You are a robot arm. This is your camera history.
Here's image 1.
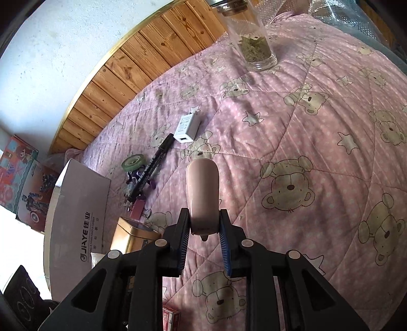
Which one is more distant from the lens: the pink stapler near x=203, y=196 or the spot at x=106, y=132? The spot at x=106, y=132
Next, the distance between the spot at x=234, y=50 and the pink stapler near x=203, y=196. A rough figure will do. 41 cm
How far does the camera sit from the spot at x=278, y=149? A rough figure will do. 16 cm
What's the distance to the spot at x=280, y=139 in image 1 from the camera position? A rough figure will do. 16 cm
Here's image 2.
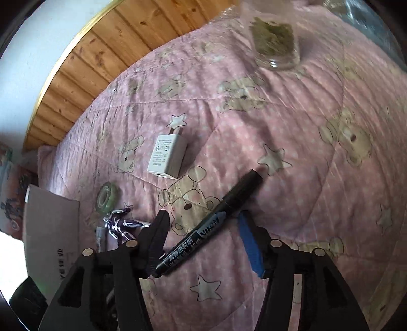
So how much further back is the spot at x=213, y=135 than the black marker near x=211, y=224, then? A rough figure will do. 4 cm
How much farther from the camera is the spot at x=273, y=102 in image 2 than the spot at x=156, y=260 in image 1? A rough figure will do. 7 cm
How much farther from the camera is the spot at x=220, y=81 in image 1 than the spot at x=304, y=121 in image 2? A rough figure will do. 15 cm
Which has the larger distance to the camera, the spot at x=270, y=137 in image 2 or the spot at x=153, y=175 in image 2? The spot at x=153, y=175 in image 2
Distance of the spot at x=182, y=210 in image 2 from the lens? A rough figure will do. 14 cm
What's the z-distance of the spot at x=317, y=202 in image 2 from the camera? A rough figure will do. 10 cm
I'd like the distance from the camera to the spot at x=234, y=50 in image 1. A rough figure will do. 32 cm
